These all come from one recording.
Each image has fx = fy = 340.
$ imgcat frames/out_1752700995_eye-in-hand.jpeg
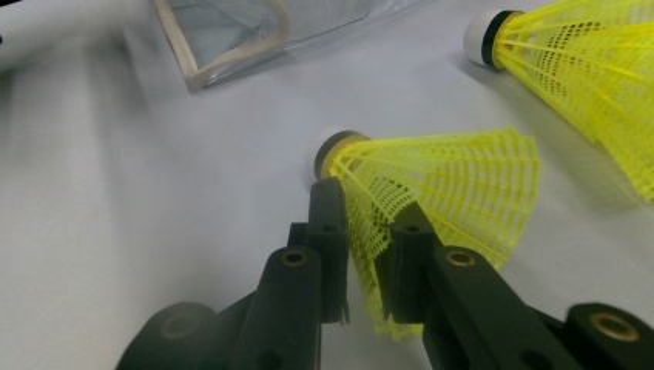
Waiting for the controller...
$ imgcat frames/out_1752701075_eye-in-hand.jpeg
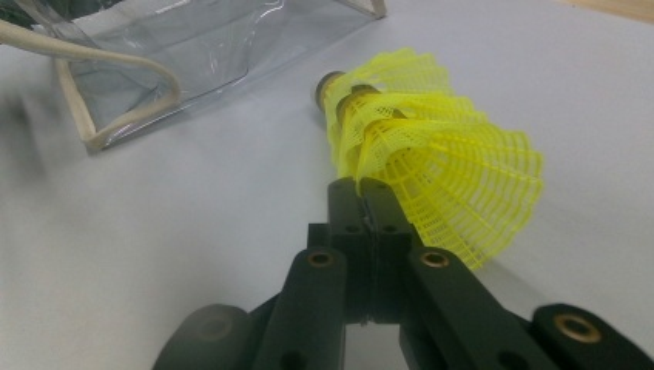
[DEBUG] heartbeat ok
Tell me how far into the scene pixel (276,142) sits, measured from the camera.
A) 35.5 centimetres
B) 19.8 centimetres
B
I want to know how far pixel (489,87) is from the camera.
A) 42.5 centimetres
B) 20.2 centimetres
B
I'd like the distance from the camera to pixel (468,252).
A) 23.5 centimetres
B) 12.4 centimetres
B
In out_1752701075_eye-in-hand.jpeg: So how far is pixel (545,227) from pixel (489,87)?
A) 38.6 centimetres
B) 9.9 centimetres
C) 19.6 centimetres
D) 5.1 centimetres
B
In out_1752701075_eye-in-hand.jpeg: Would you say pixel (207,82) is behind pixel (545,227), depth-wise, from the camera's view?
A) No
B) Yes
B
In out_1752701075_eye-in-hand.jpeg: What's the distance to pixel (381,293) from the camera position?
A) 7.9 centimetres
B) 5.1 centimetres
A
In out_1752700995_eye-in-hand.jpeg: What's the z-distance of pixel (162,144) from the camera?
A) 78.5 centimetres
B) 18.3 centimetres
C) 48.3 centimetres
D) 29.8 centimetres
B
